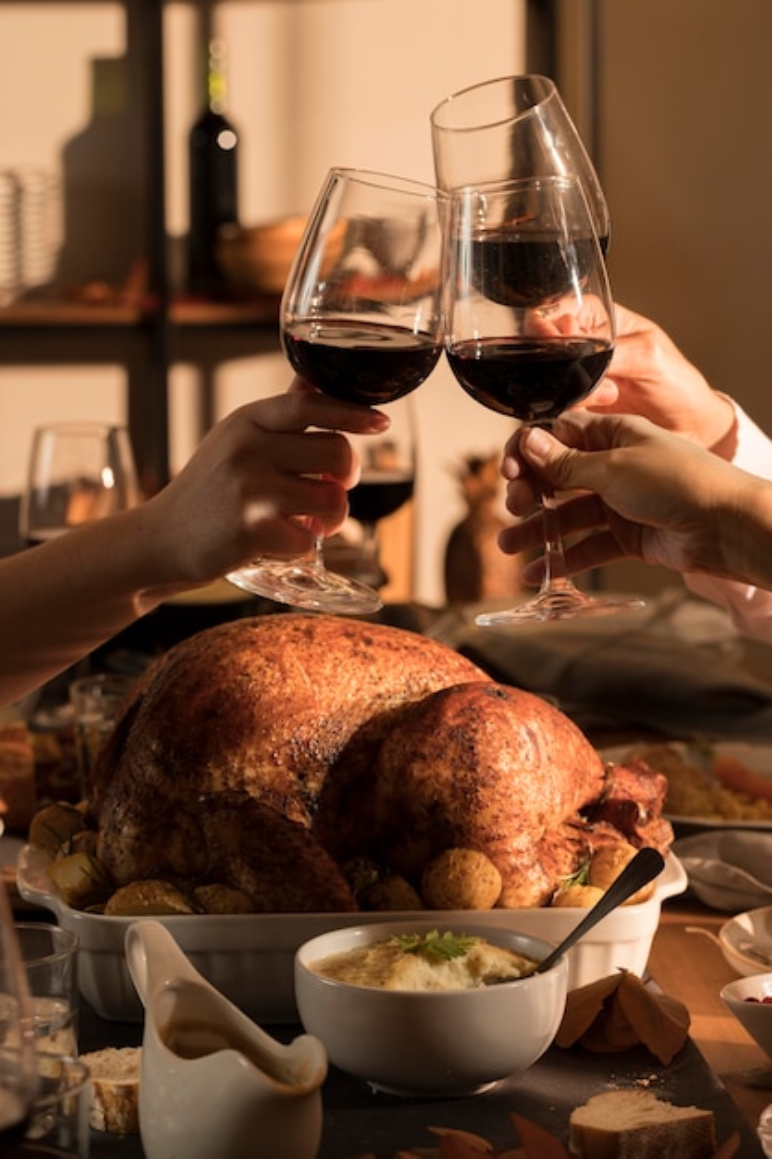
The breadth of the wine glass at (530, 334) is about 0.08 m.
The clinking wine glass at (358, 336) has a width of 0.08 m.
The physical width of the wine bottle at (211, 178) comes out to 0.06 m.
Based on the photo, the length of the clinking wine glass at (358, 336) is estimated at 0.20 m.
